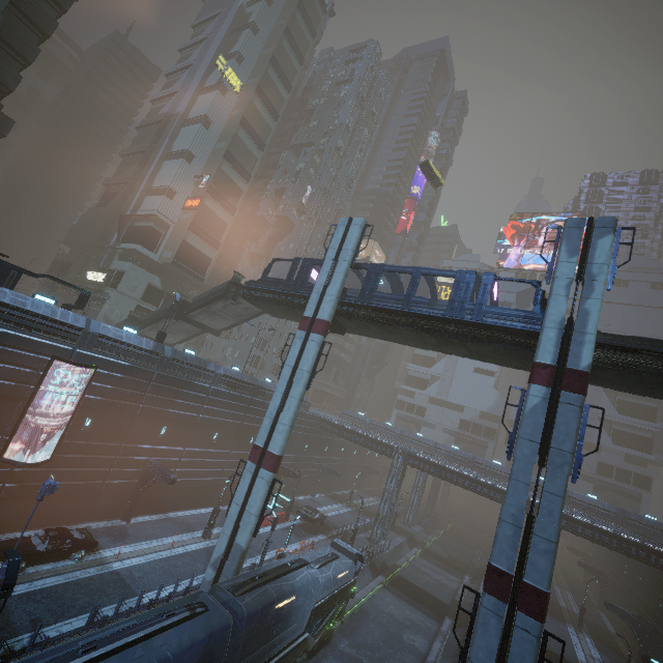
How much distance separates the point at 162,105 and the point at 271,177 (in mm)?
21223

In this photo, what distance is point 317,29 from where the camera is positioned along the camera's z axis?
5809 centimetres

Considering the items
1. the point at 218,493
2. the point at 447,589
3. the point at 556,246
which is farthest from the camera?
the point at 447,589

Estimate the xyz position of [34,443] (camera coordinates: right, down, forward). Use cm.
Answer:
(-1882, 713, 2102)

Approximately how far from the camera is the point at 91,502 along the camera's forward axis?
2475cm

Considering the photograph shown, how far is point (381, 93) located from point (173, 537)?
284 feet

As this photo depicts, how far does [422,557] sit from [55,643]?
141 ft

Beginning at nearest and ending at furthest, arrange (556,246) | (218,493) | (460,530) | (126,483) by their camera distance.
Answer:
1. (556,246)
2. (126,483)
3. (218,493)
4. (460,530)

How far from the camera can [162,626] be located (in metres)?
11.4

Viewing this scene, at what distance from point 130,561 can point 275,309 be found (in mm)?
20504

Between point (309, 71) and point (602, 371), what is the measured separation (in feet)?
290

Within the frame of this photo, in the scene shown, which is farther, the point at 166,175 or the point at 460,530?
the point at 460,530

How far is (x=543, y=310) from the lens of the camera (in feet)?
57.3

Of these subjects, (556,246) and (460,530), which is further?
(460,530)

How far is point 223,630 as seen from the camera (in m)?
13.5

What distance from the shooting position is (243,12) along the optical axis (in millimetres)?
53188

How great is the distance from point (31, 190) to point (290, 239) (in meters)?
63.6

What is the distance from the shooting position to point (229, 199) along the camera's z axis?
4950 centimetres

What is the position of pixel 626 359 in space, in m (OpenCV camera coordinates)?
(13.61, 1.32, 15.31)

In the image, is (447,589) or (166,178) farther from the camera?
(166,178)

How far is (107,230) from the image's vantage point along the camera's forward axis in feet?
159

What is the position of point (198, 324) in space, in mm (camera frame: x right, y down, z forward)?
(-13390, -677, 33344)

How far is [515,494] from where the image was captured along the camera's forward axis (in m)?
14.3
